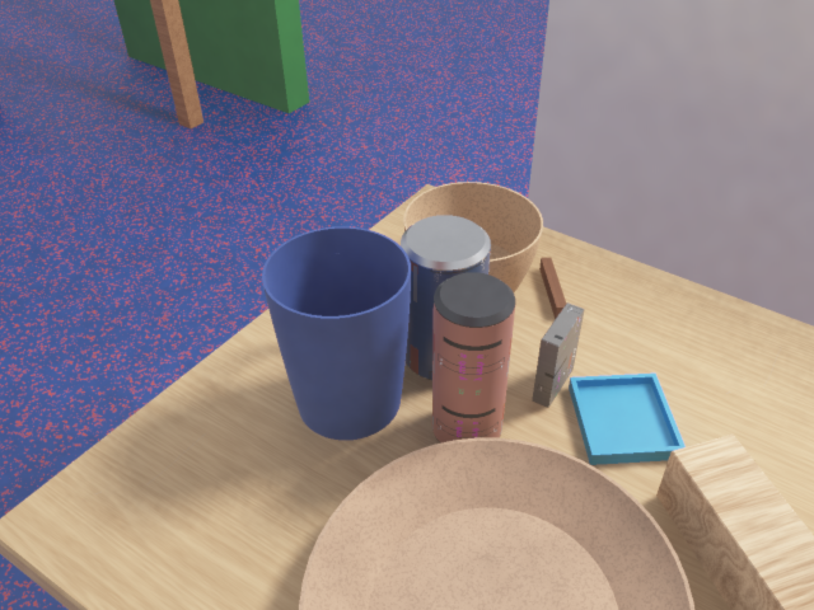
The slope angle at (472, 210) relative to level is 77°.
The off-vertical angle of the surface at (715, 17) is 0°.
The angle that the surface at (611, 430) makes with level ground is 0°.
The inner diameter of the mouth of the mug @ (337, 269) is 0.095 meters.
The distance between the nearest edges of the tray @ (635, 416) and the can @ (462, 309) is 0.059 meters.
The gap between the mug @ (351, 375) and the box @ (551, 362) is 0.097 meters.
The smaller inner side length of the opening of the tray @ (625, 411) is 0.062 meters.
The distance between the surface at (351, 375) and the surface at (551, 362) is 0.150 meters.
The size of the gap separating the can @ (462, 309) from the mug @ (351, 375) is 0.020 meters.
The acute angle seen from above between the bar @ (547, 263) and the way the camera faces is 3°.
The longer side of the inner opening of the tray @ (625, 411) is 0.069 meters.
